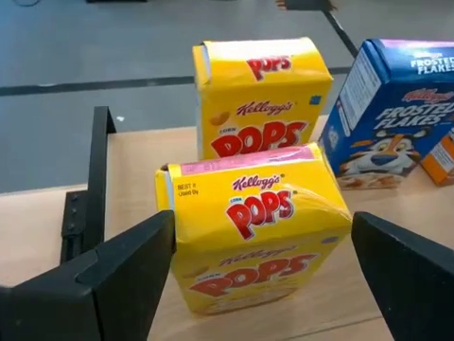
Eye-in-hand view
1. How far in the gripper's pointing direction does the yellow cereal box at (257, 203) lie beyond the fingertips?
0.7 cm
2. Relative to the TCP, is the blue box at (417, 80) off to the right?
yes
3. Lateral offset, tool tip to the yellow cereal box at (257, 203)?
left 0.3 cm
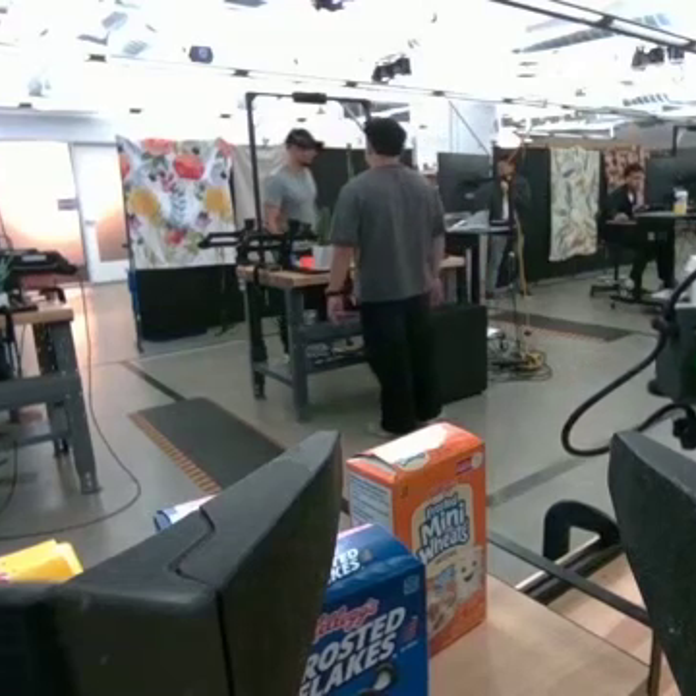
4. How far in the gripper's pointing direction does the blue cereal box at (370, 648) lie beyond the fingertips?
9.3 cm
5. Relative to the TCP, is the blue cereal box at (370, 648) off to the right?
no
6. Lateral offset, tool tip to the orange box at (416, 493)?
left 1.7 cm
